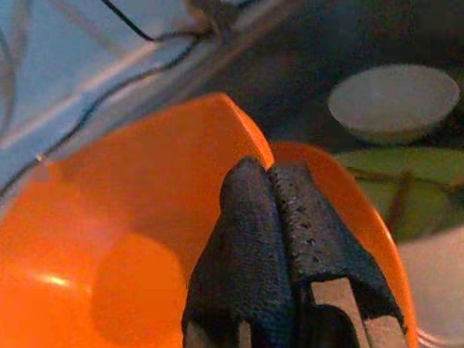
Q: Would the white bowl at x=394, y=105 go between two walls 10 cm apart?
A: No.
